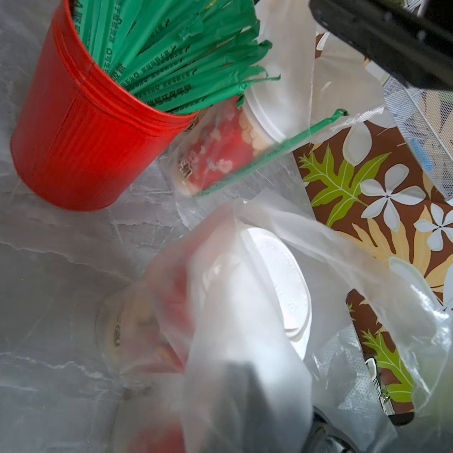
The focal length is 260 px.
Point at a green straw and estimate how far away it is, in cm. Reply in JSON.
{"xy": [288, 144], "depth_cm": 28.4}
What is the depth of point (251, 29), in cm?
20.2
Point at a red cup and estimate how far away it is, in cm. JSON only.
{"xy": [89, 136], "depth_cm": 18.9}
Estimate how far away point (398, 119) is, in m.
0.564
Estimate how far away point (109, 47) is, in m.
0.193
